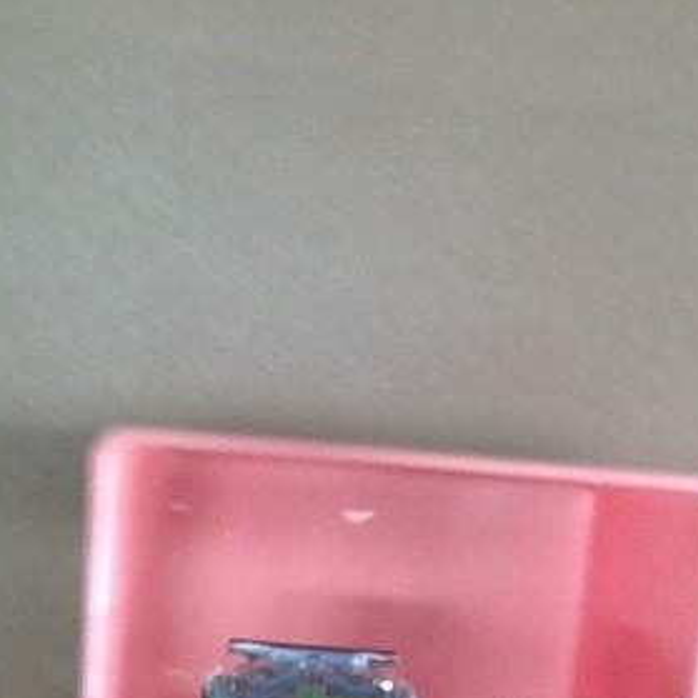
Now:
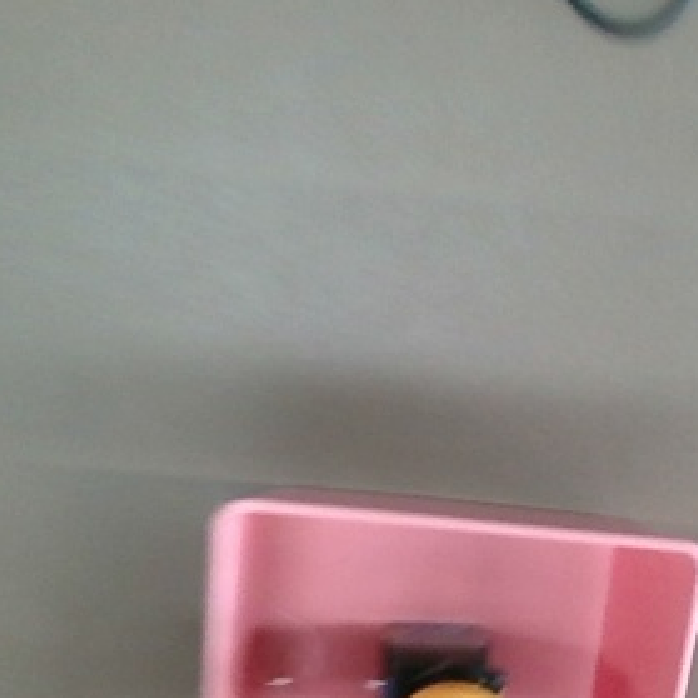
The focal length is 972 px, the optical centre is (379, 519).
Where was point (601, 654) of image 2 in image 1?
[583, 636]
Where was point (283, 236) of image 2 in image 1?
[174, 116]
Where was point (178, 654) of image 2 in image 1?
[46, 661]
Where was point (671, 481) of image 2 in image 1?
[655, 428]
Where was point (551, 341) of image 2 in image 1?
[511, 255]
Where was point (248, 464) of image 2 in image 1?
[134, 411]
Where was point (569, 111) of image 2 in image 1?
out of view
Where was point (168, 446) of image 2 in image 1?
[28, 389]
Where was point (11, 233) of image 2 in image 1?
out of view
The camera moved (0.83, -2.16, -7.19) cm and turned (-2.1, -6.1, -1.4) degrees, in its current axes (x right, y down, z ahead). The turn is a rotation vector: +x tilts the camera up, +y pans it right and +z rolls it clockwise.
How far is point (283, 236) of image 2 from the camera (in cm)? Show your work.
Match in image 1: (174, 116)
Lens distortion: small
Corrected for the turn = (174, 116) rotated by (2.1, 6.1, 1.4) degrees = (288, 77)
Parallax in y = 77 − 236 = -159 px
Pixels from centre = 77 − 519 = -442 px
Depth = (focal length × move down − pixels from centre × move ahead) / parallax = (972 × (-2.16) − (-442) × (-7.19)) / (-159) = (-2099.52 − 3177.98) / (-159) = -5277.5 / (-159) = 33.2 cm
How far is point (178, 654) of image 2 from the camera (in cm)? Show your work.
Match in image 1: (46, 661)
Lens distortion: small
Corrected for the turn = (46, 661) rotated by (2.1, 6.1, 1.4) degrees = (156, 614)
Parallax in y = 614 − 654 = -40 px
Pixels from centre = 614 − 519 = 95 px
Depth = (focal length × move down − pixels from centre × move ahead) / parallax = (972 × (-2.16) − 95 × (-7.19)) / (-40) = (-2099.52 − (-683.05)) / (-40) = -1416.47 / (-40) = 35.4 cm
